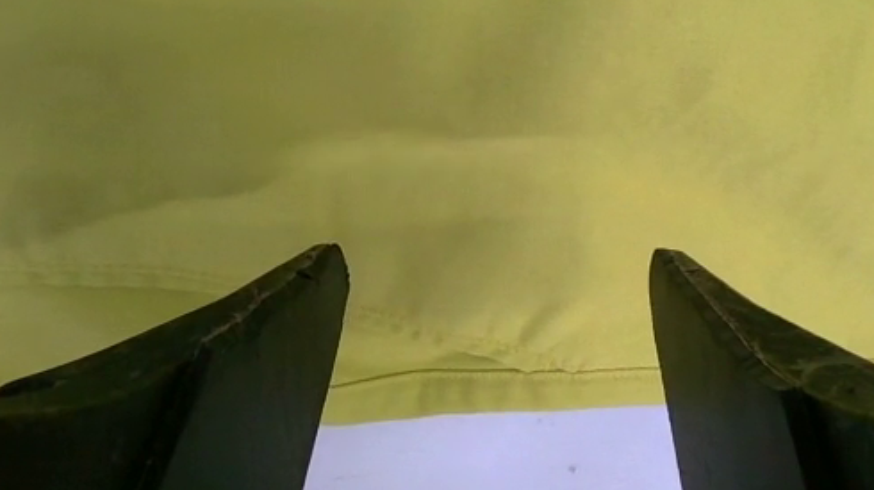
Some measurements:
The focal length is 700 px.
**Question:** How far does the yellow cloth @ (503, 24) sit from the gripper fingertips? No need to be exact. Say it as you would aloud.
**Answer:** sixty-five millimetres

